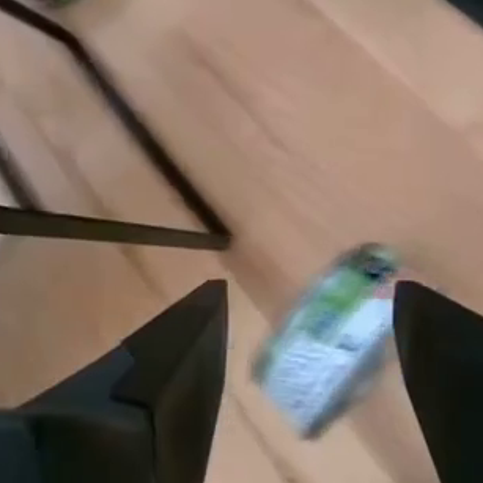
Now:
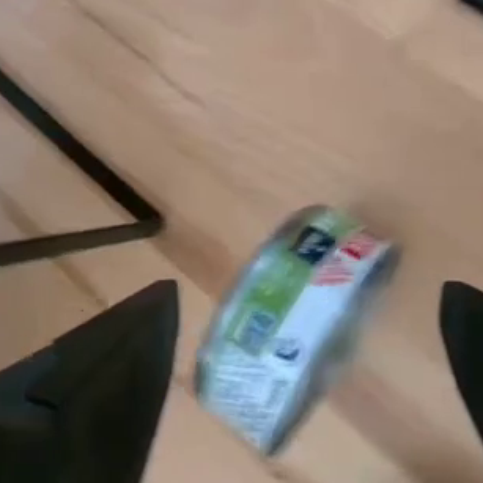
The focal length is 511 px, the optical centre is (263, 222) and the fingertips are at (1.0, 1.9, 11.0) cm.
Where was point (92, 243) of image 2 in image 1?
[168, 242]
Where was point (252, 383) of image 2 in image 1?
[313, 364]
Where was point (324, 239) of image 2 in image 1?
[386, 266]
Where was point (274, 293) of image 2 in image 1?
[340, 300]
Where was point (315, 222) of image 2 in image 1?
[377, 253]
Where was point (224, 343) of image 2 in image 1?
[296, 332]
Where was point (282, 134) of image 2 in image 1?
[347, 185]
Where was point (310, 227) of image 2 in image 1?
[373, 256]
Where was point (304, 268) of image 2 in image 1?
[367, 283]
